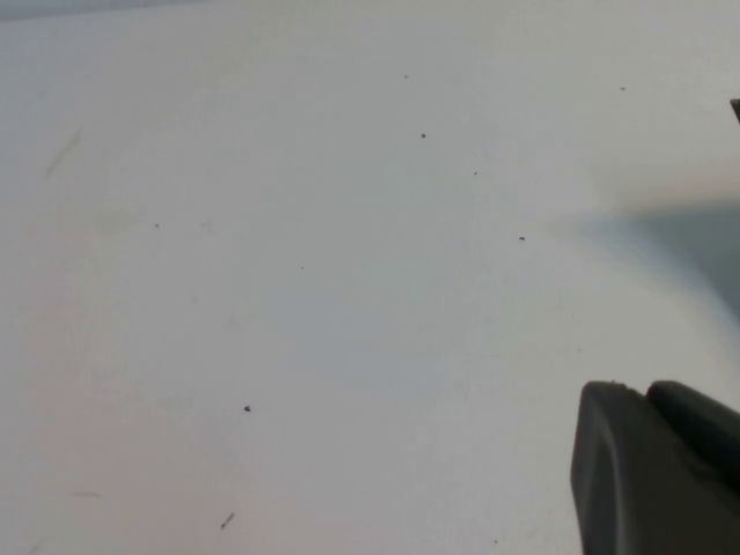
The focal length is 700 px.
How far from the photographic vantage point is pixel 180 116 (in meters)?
0.464

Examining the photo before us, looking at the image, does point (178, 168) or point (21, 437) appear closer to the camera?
point (21, 437)

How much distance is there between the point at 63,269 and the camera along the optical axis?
0.379m

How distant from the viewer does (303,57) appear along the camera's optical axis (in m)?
0.500

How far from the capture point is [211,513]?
27.8cm

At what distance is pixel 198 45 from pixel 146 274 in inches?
9.12

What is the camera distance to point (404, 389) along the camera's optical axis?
30.9 centimetres

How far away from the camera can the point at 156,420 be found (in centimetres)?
31.2

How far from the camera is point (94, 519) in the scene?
0.282m

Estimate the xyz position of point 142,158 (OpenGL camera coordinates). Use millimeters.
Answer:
(-139, 80, -438)

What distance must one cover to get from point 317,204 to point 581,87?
188 mm

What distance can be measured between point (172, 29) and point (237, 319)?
1.007 feet

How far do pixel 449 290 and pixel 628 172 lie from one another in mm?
128

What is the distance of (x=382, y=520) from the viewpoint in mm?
267

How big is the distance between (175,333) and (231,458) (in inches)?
3.14

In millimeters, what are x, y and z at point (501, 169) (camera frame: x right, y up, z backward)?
(77, 67, -399)

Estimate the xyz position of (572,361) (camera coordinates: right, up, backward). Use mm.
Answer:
(91, -33, -308)

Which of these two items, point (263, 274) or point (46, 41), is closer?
point (263, 274)

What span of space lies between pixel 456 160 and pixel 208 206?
146 millimetres

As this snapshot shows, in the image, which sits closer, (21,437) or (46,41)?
(21,437)

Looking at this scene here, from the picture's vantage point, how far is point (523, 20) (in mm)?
508
